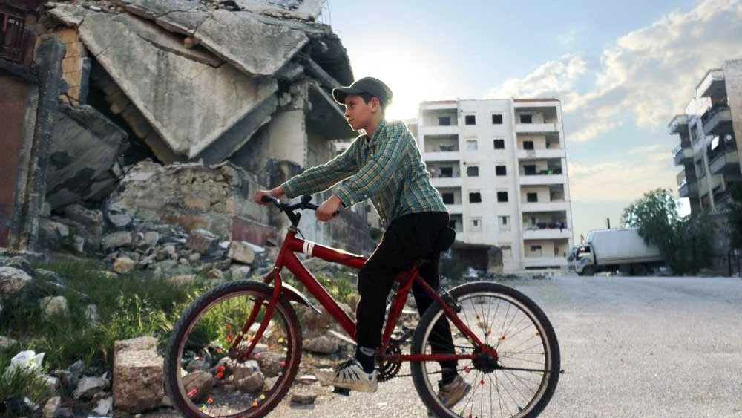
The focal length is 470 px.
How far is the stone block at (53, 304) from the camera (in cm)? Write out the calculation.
Edge pixels: (39, 306), (68, 306)
Real size ≈ 24.7 cm
Apparent size = 68 - 39 = 29 px
Distance from the camera = focal length * real size / apparent size = 470 * 24.7 / 29 = 400.3 cm
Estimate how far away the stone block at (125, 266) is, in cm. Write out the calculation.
Edge pixels: (112, 264), (135, 264)
Real size ≈ 38.0 cm
Apparent size = 135 - 112 = 23 px
Distance from the camera = focal length * real size / apparent size = 470 * 38.0 / 23 = 776.5 cm
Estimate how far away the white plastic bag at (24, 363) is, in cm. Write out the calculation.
Edge pixels: (5, 368), (42, 364)
Real size ≈ 22.3 cm
Apparent size = sqrt((42 - 5)^2 + (368 - 364)^2) = 37 px
Distance from the camera = focal length * real size / apparent size = 470 * 22.3 / 37 = 283.3 cm
